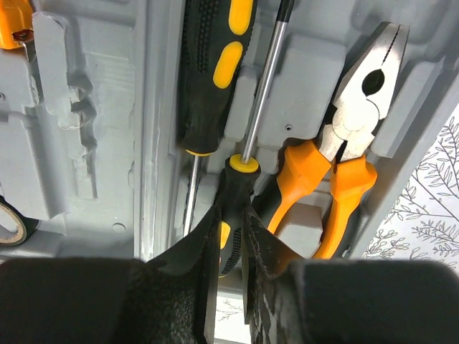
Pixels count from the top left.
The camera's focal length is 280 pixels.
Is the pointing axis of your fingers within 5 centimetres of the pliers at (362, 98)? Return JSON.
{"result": false}
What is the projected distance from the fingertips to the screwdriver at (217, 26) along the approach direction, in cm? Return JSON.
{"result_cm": 2.7}
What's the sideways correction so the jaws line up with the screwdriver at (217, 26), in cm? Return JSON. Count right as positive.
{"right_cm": -0.5}
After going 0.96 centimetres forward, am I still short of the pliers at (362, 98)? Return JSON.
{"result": true}
